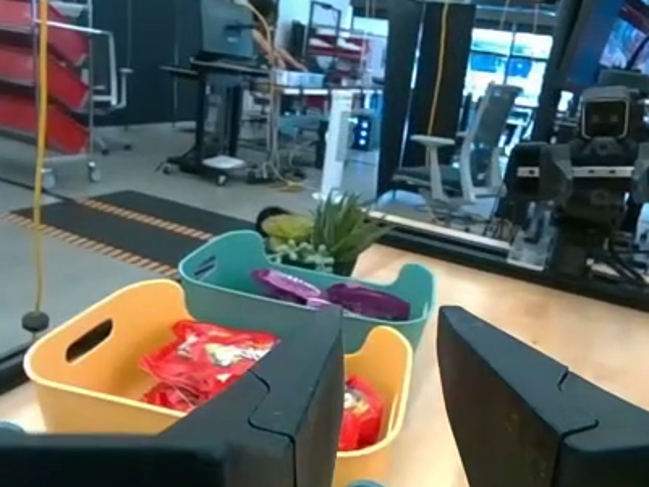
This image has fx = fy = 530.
Query: The point at (55, 308) and the point at (68, 21): which is further from the camera?
Result: point at (68, 21)
Query: Between the point at (314, 97) and the point at (146, 182), which is at greater depth?
Result: point at (314, 97)
Query: Let me know the depth of the point at (324, 298). Report lengths in metres. Just the number.
Result: 0.46
Query: Which is farther from the spot the photo was taken from, the point at (152, 295) or the point at (18, 71)?
Result: point at (18, 71)
